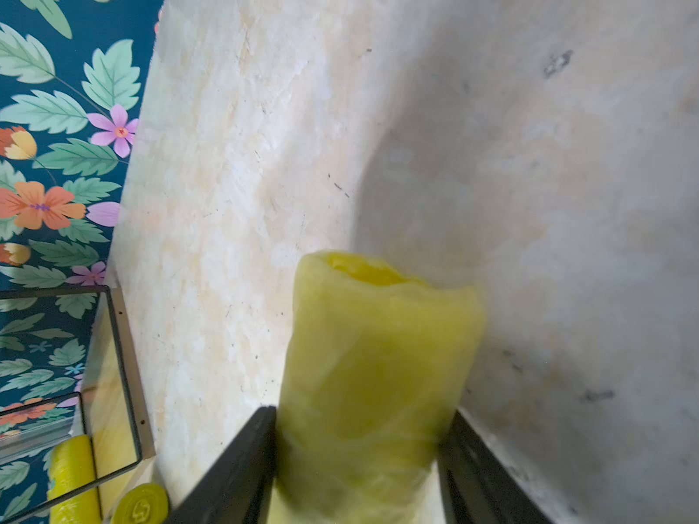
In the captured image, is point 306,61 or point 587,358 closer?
point 587,358

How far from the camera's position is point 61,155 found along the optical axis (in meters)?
0.350

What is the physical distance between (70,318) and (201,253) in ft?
1.530

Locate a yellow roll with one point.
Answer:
[376,345]

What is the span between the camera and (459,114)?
3.97 inches

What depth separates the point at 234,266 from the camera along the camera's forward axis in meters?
0.200

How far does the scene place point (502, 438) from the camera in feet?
0.312

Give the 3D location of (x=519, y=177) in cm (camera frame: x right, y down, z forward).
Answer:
(5.2, -2.4, 9.0)

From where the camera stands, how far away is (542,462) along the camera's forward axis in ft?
0.289

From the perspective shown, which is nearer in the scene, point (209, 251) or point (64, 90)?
point (209, 251)

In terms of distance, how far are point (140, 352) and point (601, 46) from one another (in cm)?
42.8

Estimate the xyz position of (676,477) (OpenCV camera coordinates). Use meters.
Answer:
(0.077, 0.048, 0.071)

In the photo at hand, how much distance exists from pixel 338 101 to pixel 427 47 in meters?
0.045

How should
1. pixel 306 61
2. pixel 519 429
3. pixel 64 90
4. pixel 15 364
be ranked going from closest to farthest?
pixel 519 429
pixel 306 61
pixel 64 90
pixel 15 364

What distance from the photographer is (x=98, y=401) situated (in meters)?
0.431

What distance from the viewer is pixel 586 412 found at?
0.081 meters

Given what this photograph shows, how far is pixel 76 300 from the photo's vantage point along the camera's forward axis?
1.614 ft

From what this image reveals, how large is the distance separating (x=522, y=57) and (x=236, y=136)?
0.169 meters
